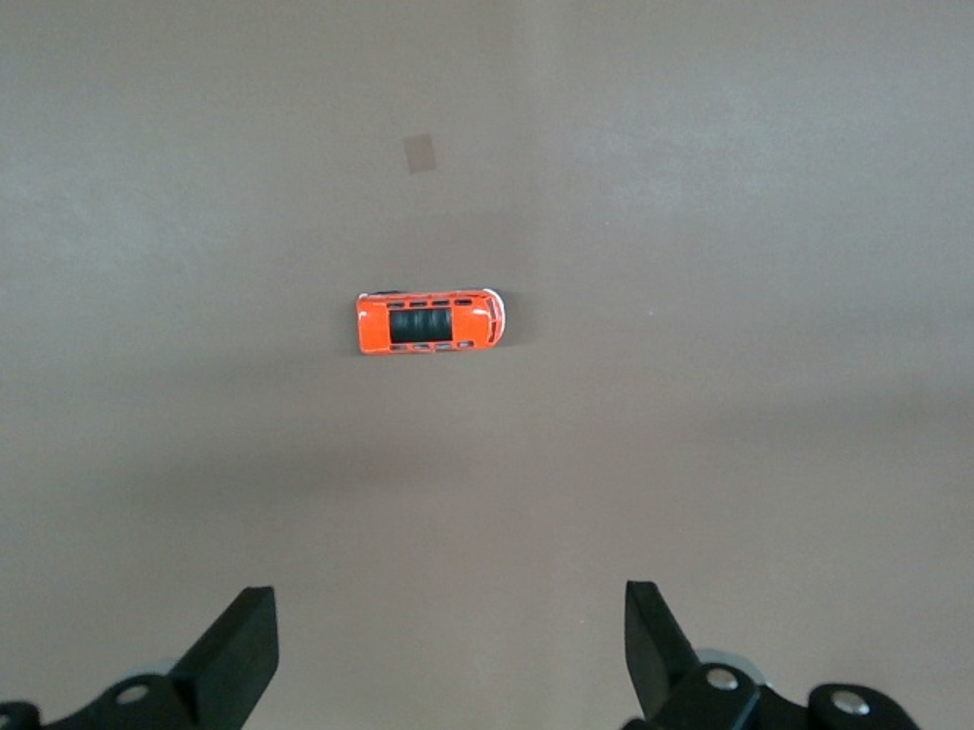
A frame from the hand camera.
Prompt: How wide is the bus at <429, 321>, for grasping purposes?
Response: That'd be about 49 millimeters.

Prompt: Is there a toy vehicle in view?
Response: Yes, there is.

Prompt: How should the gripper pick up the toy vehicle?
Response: Close the fingers gently on its two long sides and lift it straight up.

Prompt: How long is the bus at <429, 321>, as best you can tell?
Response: Around 121 millimeters long.

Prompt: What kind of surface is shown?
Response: A plain, smooth greyish-beige surface.

